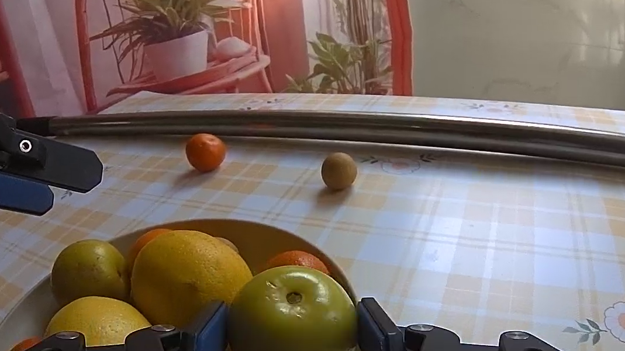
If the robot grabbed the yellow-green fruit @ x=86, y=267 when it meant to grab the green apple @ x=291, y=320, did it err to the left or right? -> Left
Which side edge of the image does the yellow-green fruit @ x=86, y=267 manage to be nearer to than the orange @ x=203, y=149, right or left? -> Left
